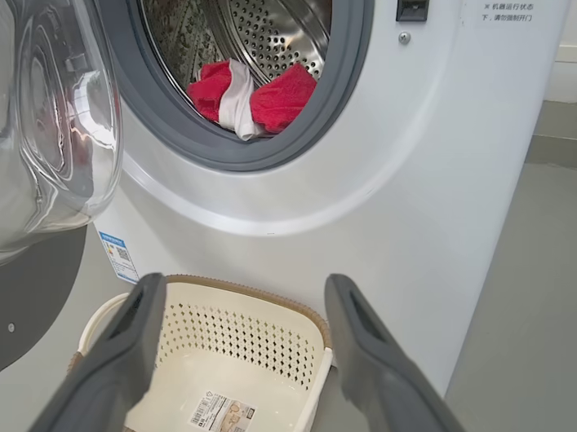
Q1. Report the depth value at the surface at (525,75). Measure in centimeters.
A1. Its depth is about 28.2 cm.

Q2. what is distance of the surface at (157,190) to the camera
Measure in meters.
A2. The depth is 0.530 m.

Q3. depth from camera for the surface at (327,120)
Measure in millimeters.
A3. It's about 379 mm away.

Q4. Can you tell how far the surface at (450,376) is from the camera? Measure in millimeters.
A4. It's roughly 459 mm from the lens.

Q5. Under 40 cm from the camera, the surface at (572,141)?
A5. Nope.

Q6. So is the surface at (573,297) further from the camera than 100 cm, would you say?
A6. Nope.

